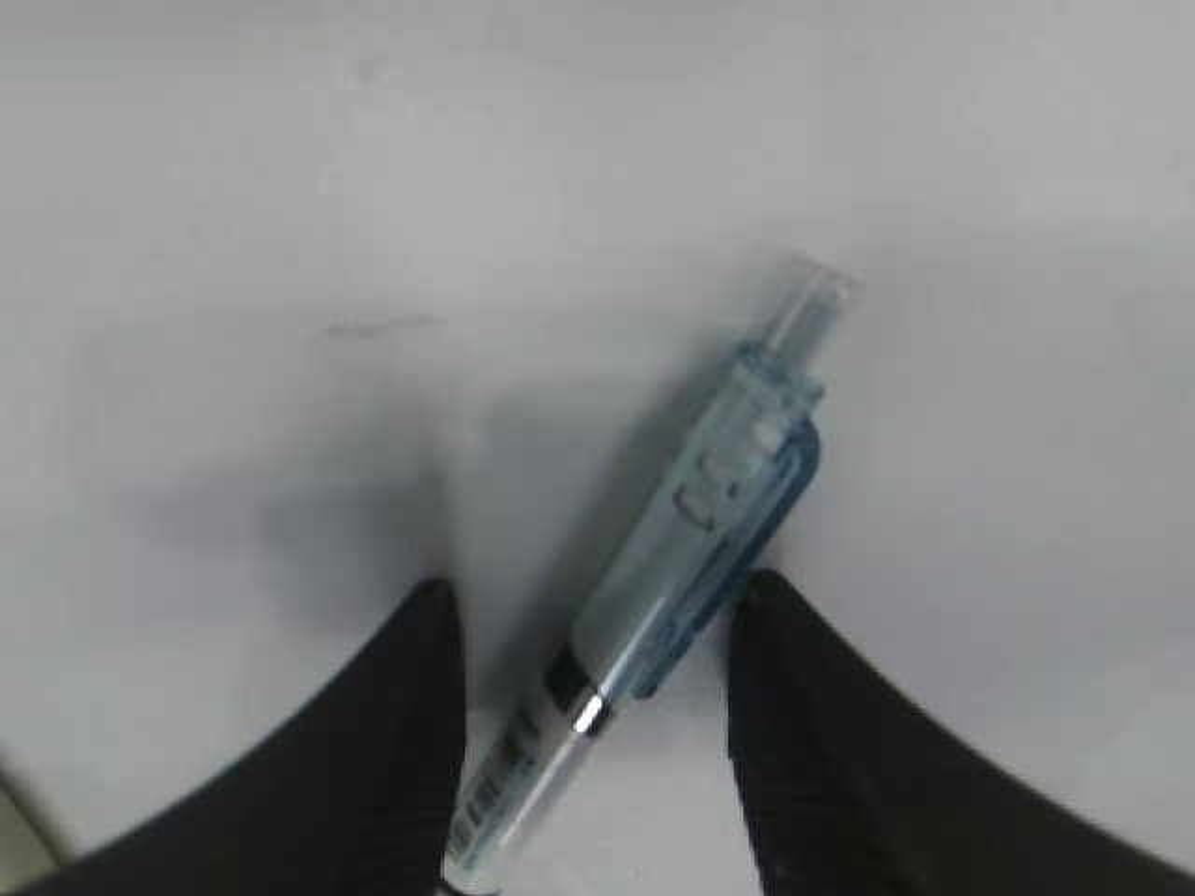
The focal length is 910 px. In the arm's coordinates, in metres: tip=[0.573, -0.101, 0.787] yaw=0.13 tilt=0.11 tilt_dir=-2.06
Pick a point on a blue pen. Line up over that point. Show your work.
Blue pen: pixel (695, 542)
Where the gripper would land: (592, 605)
Error right in the picture ~ 0.012 m
Error up in the picture ~ 0.017 m
Picture right, in the arm's axes = (cos(yaw), sin(yaw)) = (cos(0.13), sin(0.13)) = (0.992, 0.130)
Picture up, in the arm's axes = (-sin(yaw), cos(yaw)) = (-0.130, 0.992)
Move = error right * picture right + error up * picture up = 0.012 * (0.992, 0.130) + 0.017 * (-0.130, 0.992) = (0.010, 0.018) m
Target = tip + move = (0.573, -0.101) + (0.010, 0.018) = (0.583, -0.083) m
Length of the move = sqrt(0.010**2 + 0.018**2) = 0.021 m
Lined up before the move (within 0.02 m)? 0.021 >= 0.02, so no
